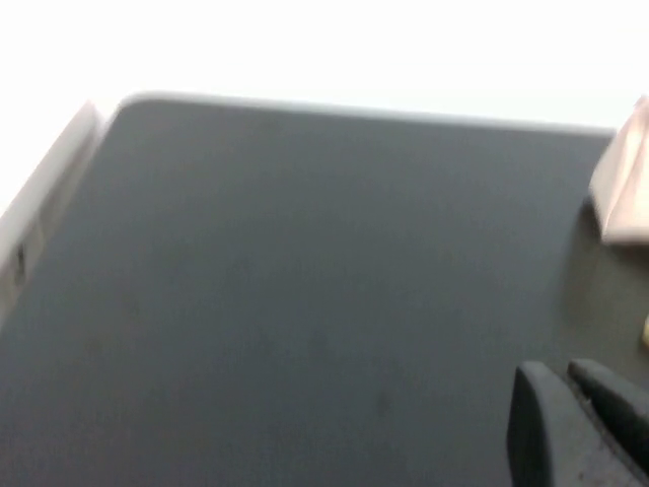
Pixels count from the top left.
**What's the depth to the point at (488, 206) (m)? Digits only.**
0.461

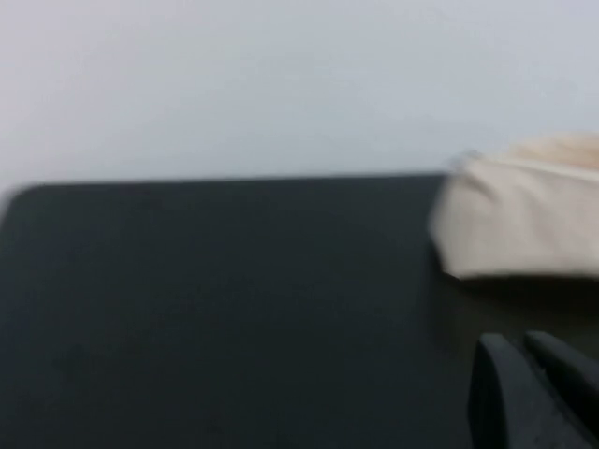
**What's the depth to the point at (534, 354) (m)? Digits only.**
0.100

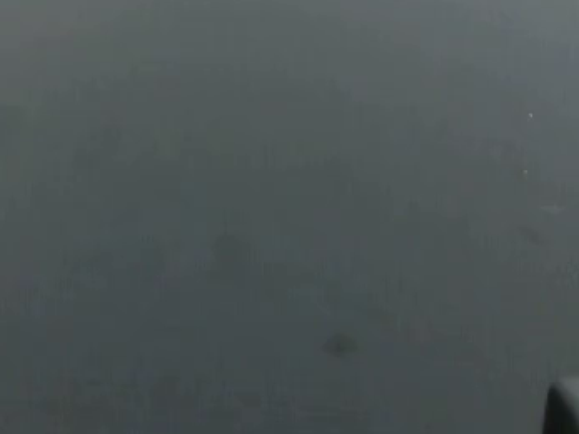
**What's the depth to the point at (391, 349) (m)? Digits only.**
0.312

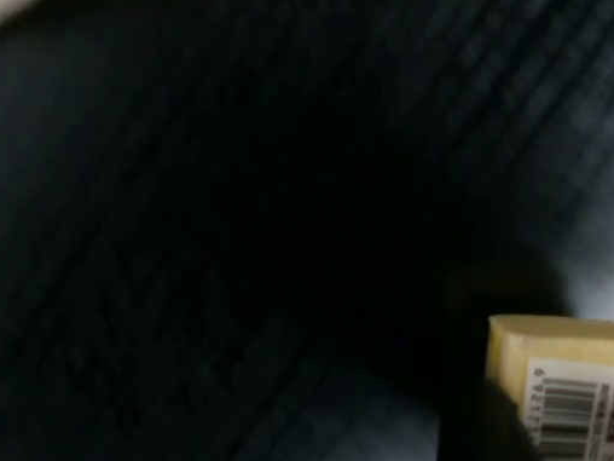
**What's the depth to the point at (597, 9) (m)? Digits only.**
0.128

